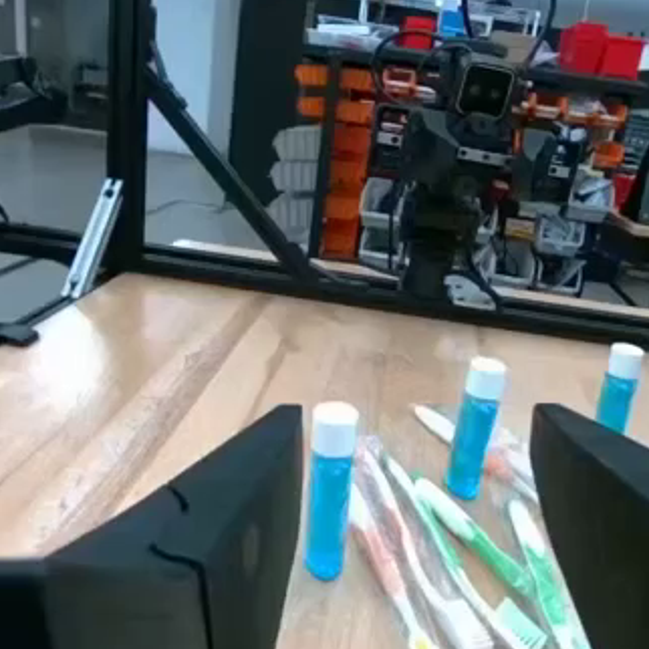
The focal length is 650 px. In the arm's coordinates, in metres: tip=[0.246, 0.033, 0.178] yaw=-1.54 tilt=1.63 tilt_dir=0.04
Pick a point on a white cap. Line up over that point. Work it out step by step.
White cap: at (335, 414)
Where the gripper would land: below the image
Offset right in the image: about -0.010 m
Offset up in the image: about 0.195 m
Image right, in the arm's axes = (cos(yaw), sin(yaw)) = (cos(-1.54), sin(-1.54)) = (0.031, -1.000)
Image up, in the arm's axes = (-sin(yaw), cos(yaw)) = (1.000, 0.031)
Move = offset right * image right + offset up * image up = -0.010 * (0.031, -1.000) + 0.195 * (1.000, 0.031) = (0.195, 0.016) m
New position = tip + move = (0.246, 0.033) + (0.195, 0.016) = (0.441, 0.049) m
Distance to move = sqrt(0.195^2 + 0.016^2) = 0.196 m
Lined up before moving (within 0.02 m)? 0.196 >= 0.02, so no
